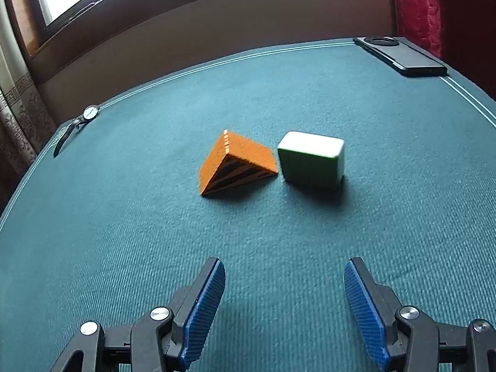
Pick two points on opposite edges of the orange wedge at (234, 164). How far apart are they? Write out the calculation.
Real span: about 4.1 cm
Edge pixels: (224, 131), (240, 185)
Span in pixels = sqrt((240 - 224)^2 + (185 - 131)^2) = 56 px
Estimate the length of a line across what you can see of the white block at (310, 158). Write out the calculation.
Real span: about 3.6 cm
Edge pixels: (306, 187), (314, 134)
Span in pixels = sqrt((314 - 306)^2 + (187 - 134)^2) = 54 px
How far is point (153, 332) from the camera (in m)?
0.06
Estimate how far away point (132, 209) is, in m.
0.19
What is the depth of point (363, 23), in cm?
49.7
